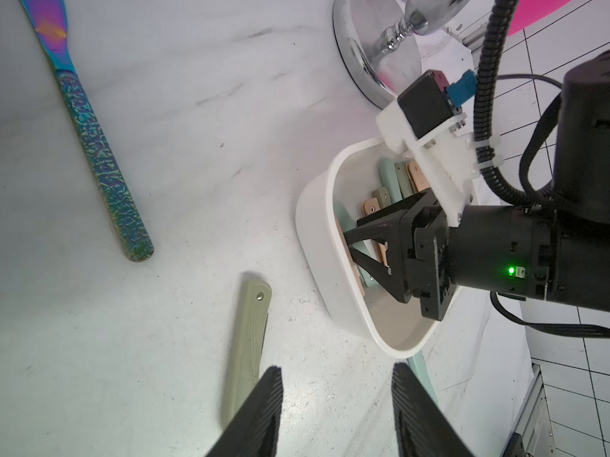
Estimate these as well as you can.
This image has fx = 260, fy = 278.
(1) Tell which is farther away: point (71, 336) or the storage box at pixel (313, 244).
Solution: The storage box at pixel (313, 244) is deeper.
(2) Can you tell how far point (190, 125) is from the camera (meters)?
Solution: Roughly 0.189 meters.
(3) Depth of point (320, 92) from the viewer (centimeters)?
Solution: Roughly 26.5 centimeters.
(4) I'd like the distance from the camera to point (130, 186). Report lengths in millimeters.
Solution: 166 millimeters.
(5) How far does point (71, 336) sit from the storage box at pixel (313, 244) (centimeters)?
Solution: 14.4 centimeters
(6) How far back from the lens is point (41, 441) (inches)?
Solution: It's 5.3 inches away.
